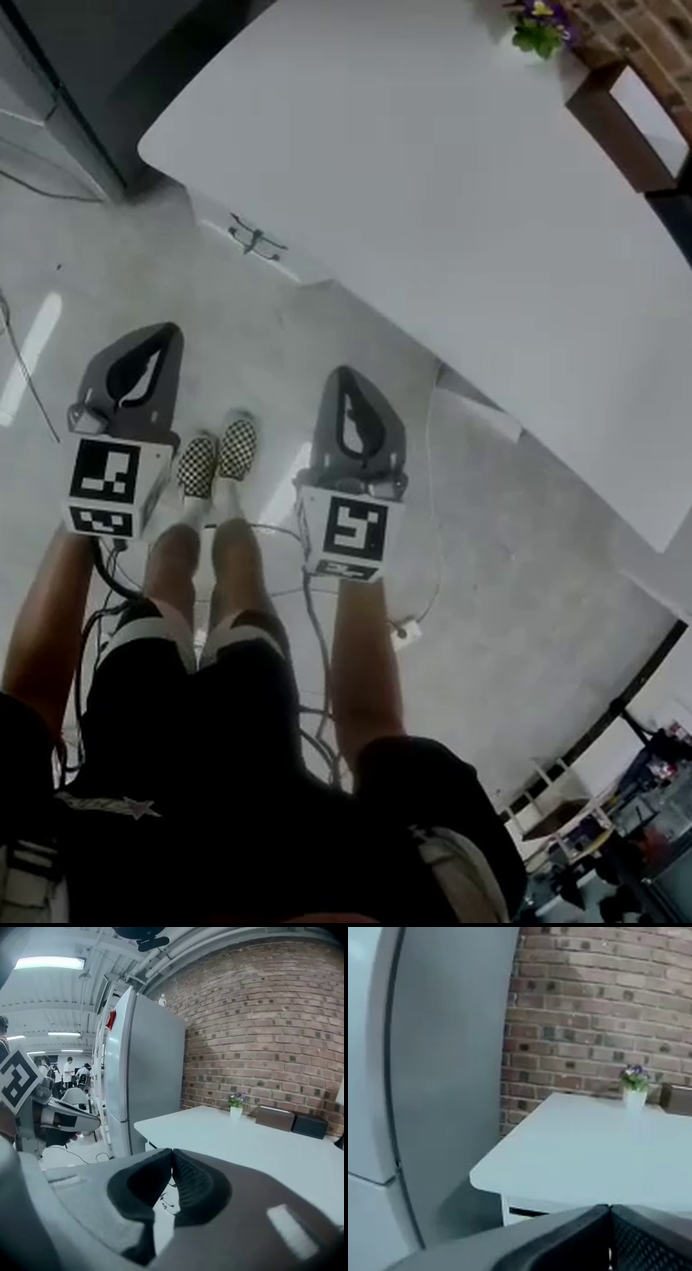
Is the surface at (508, 980) more distant from the camera than 50 centimetres?
Answer: Yes
I'm wondering how far the surface at (455, 1094) is from the surface at (656, 1001). Tell me briefly.
Answer: The 3D distance between the surface at (656, 1001) and the surface at (455, 1094) comes to 73.3 centimetres.
What's the z-distance of the surface at (567, 945) from the camera? Tell me briefly.
Answer: The depth of the surface at (567, 945) is 73.0 centimetres.
Say the depth of the surface at (682, 1106). Tell me briefly.
Answer: Seen from the camera, the surface at (682, 1106) lies at a depth of 58.3 centimetres.
